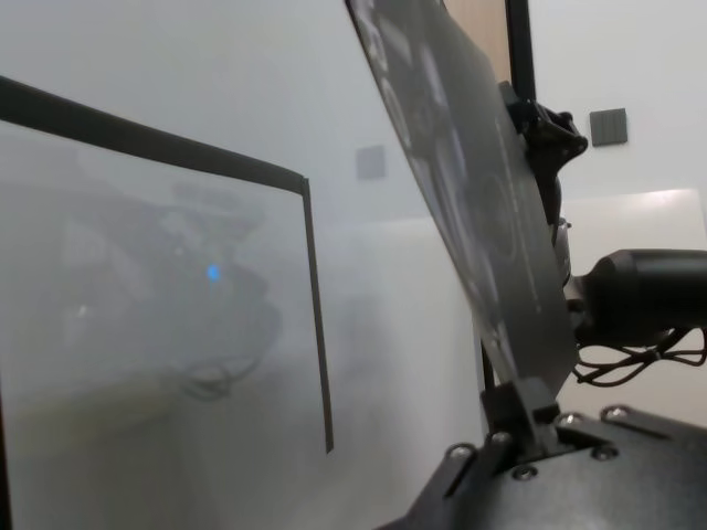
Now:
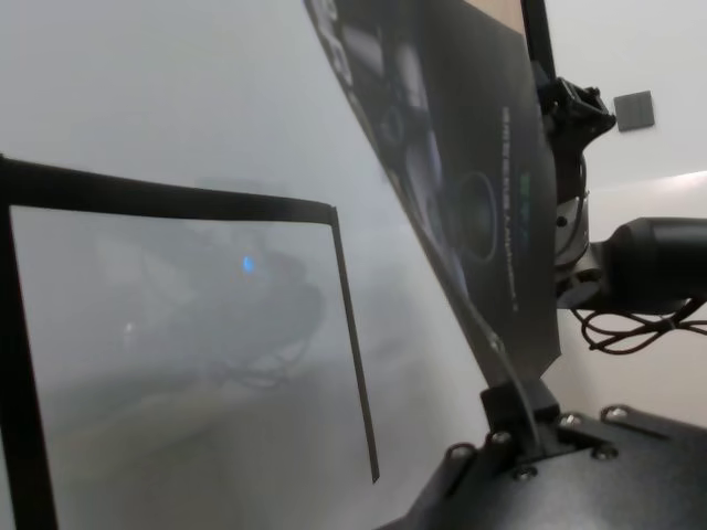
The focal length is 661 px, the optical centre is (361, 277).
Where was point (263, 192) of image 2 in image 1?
[236, 154]
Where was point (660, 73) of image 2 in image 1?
[637, 91]
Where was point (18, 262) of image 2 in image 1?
out of view
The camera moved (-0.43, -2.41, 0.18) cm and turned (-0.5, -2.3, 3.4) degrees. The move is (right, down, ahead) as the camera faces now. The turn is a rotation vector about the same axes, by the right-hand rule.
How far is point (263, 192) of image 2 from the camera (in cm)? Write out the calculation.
Same point in image 1: (236, 154)
Lens distortion: small
Corrected for the turn = (236, 154) rotated by (0.5, 2.3, -3.4) degrees = (256, 156)
Shift in y = 156 - 192 = -36 px
Pixels from centre = 156 - 277 = -121 px
Depth = (focal length * move down - pixels from centre * move ahead) / shift = (661 * (-2.41) - (-121) * 0.18) / (-36) = (-1593.01 - (-21.78)) / (-36) = -1571.23 / (-36) = 43.6 cm
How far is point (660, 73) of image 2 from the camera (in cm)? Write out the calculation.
Same point in image 1: (637, 91)
Lens distortion: small
Corrected for the turn = (637, 91) rotated by (0.5, 2.3, -3.4) degrees = (657, 64)
Shift in y = 64 - 73 = -9 px, too small to triangulate
Depth ~ 189.5 cm
